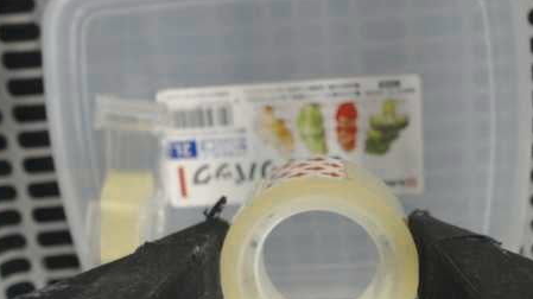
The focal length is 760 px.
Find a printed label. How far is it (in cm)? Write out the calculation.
Position in the image: (230, 134)
Endpoints: (163, 148), (421, 133)
Span in the image = sqrt((421 - 163)**2 + (148 - 133)**2) = 258 px
Real span ~ 11.5 cm
Distance from the camera = focal length * real span / span in the image = 760 * 11.5 / 258 = 33.9 cm
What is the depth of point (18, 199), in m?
0.35
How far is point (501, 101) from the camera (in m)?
0.33
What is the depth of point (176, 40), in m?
0.33
